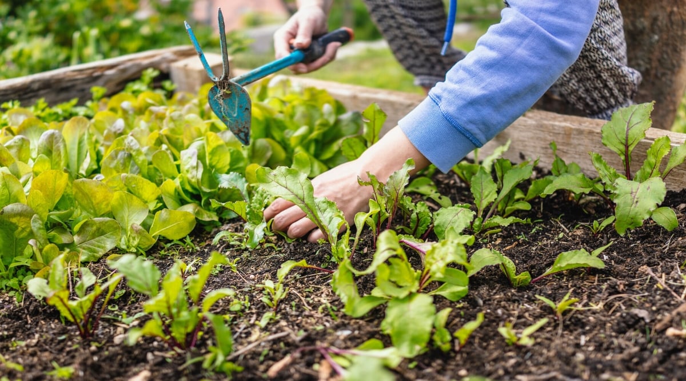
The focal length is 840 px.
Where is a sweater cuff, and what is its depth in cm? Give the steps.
Pixel: (435, 136)
Opposite edges: (410, 112), (462, 159)
Size in the image = √((462 − 410)² + (159 − 112)²) = 70 px
Real size ≈ 9.2 cm
Depth = focal length × real size ÷ size in the image = 840 × 9.2 ÷ 70 = 110.4 cm
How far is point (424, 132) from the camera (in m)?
1.107
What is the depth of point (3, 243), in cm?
107.9
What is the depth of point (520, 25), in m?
1.055
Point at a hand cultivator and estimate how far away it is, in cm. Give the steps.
Pixel: (233, 87)
Opposite edges: (210, 102), (347, 28)
Size in the image = √((347 − 210)² + (102 − 28)²) = 156 px
Real size ≈ 23.1 cm
Depth = focal length × real size ÷ size in the image = 840 × 23.1 ÷ 156 = 124.4 cm
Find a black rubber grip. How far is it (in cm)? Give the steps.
Pixel: (324, 41)
Opposite edges: (302, 59), (351, 29)
Size in the image = √((351 − 302)² + (59 − 29)²) = 57 px
Real size ≈ 9.5 cm
Depth = focal length × real size ÷ size in the image = 840 × 9.5 ÷ 57 = 140.0 cm
